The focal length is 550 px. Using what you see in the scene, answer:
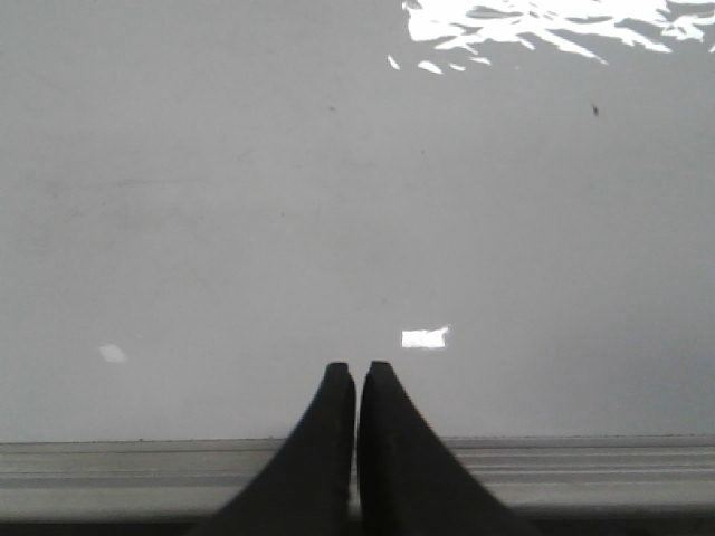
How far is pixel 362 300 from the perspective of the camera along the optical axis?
170 mm

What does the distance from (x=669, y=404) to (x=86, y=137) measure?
0.642 feet

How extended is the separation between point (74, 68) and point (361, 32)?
0.308 ft

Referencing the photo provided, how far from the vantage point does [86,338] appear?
0.556ft

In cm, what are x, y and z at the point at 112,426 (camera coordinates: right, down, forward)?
(-7.3, 5.3, 16.4)

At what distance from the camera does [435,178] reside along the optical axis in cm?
17.5

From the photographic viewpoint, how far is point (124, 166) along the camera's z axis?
0.579 feet

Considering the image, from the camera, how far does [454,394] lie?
0.538 ft

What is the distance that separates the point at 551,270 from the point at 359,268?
0.059 metres

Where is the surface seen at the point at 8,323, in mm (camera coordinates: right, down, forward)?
(-107, 24, 170)

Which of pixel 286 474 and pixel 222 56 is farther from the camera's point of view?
pixel 222 56

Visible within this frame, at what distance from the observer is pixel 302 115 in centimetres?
17.8

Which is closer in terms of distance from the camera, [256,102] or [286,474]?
[286,474]

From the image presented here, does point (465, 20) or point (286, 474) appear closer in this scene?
point (286, 474)

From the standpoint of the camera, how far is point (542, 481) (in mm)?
147

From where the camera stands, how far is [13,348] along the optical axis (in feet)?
0.555

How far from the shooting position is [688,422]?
161 mm

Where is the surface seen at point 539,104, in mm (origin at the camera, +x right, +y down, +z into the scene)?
(58, -45, 177)

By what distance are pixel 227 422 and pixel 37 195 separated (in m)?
0.093

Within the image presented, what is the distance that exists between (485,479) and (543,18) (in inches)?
5.60
